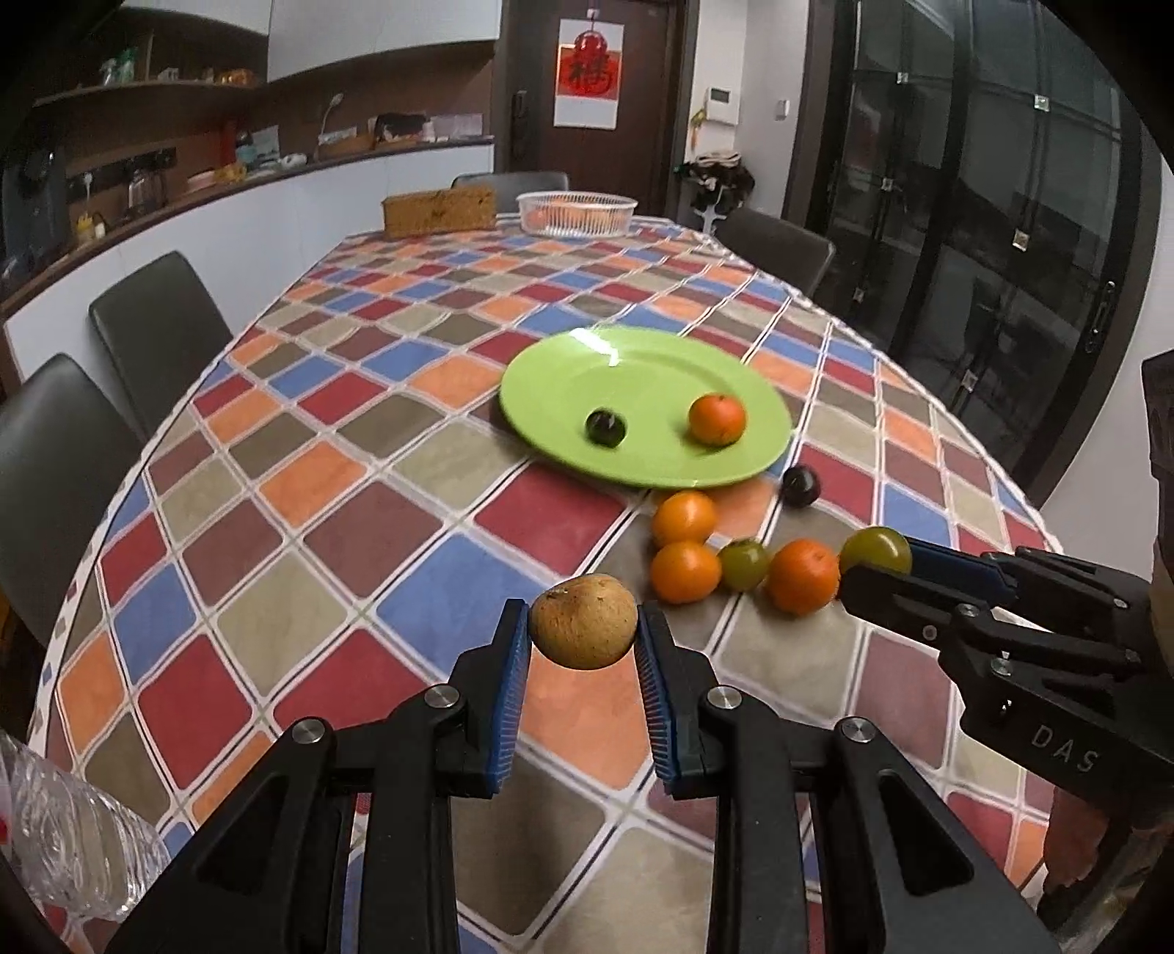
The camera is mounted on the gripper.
<question>Assuming the wicker box at column 467, row 207 stays put, should the green tomato at column 743, row 558 be carried down or up in the picture to reach it?</question>
<answer>up</answer>
<question>With respect to the camera, is the green plate at column 633, row 372 moved farther or closer when it's brought to the wicker box at column 467, row 207?</question>
<answer>farther</answer>
<question>Tell me the move, in the camera's own directions (left/right, up/down, forward/back), that brings the green plate at column 633, row 372 to where the green tomato at column 743, row 558 is.</question>
<answer>1.5 inches to the right; 5.4 inches down; 6.2 inches back</answer>
<question>width of the brown round fruit at column 585, row 621 less than 2 inches? Return a boolean.</question>
<answer>true</answer>
<question>The green tomato at column 743, row 558 is fixed in place; which horizontal direction should the wicker box at column 467, row 207 be shifted to reach it?</question>
<answer>right</answer>
<question>Taking the green plate at column 633, row 372 as the starting point, is the brown round fruit at column 585, row 621 up or down in the frame?</question>
<answer>down</answer>
<question>To reach where the green plate at column 633, row 372 sits, must the brown round fruit at column 585, row 621 move closer to the camera or farther from the camera?</question>
<answer>farther</answer>
